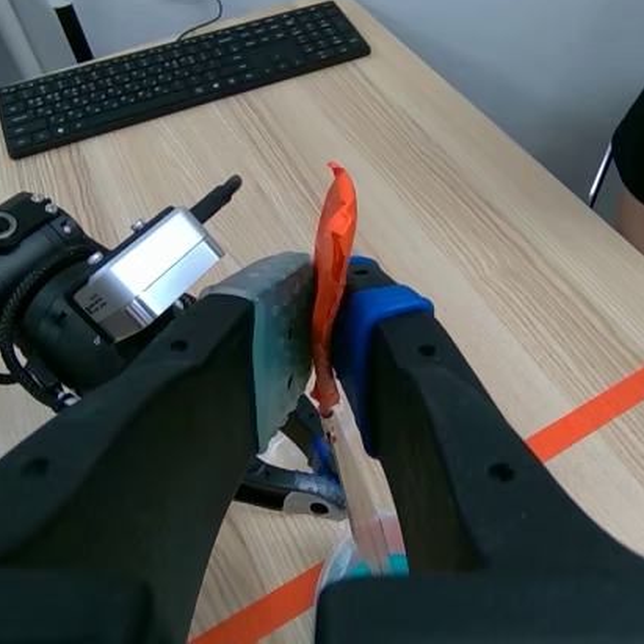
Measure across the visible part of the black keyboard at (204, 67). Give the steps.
True span ≈ 41.7 cm
Edges: (2, 125), (352, 25)
Span in the image = √((352 − 2)² + (125 − 25)²) = 364 px
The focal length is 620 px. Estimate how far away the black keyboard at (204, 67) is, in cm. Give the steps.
Depth = focal length × true span / span in the image = 620 × 41.7 / 364 = 71.0 cm
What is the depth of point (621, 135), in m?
0.647
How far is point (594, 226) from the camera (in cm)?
57.1
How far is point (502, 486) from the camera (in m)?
0.065
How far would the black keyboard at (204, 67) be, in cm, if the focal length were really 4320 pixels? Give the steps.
Depth = focal length × true span / span in the image = 4320 × 41.7 / 364 = 494.9 cm
